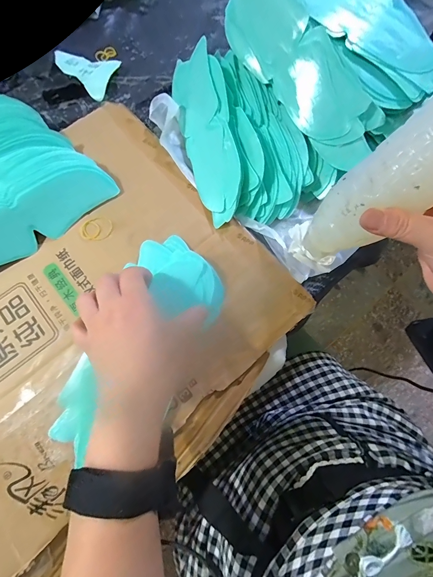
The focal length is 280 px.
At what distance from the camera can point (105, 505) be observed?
0.173m

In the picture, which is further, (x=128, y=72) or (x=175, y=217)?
(x=128, y=72)

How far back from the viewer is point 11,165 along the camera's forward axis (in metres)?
0.341

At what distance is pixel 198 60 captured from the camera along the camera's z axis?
37.0 cm

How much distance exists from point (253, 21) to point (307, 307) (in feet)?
1.165

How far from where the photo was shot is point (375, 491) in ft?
0.899

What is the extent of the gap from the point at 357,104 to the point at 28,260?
43.4 centimetres

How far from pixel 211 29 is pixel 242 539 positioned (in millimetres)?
720

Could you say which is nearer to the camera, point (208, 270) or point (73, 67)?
point (208, 270)

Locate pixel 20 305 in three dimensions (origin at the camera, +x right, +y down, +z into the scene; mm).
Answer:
(-230, 20, 332)

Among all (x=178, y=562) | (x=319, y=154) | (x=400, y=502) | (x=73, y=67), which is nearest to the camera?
(x=400, y=502)

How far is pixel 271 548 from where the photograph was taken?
0.953 ft

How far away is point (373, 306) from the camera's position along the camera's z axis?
3.179 ft

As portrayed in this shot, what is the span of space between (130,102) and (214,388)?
0.425 metres

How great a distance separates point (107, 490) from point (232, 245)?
0.877 feet

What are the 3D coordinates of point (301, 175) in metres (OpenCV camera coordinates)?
(0.104, -0.140, 0.348)

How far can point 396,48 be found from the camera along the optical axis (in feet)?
1.080

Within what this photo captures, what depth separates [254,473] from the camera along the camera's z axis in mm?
348

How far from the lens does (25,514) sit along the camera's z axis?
0.899ft

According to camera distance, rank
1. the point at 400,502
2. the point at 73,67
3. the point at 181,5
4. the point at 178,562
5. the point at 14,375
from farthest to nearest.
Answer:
the point at 181,5
the point at 73,67
the point at 178,562
the point at 14,375
the point at 400,502

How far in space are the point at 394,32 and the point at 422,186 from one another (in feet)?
0.899

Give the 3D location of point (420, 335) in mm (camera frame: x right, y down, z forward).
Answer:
(206, 47, 286)

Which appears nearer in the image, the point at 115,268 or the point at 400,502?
the point at 400,502
